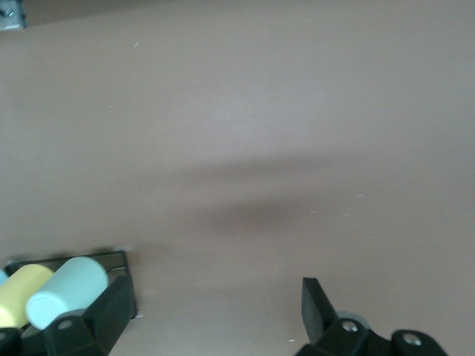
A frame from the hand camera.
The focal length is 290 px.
how far sideways is the yellow cup from the tool tip
1) left by 29.7 centimetres 2) right by 29.7 centimetres

1)

Is the yellow cup higher or lower than the gripper's aim point in the wrist camera, and by what distance?
1) down by 11.9 centimetres 2) up by 11.9 centimetres

1)

how much further forward from the fingertips to the yellow cup
1) 23.6 centimetres 2) 47.5 centimetres 3) 33.5 centimetres

1)

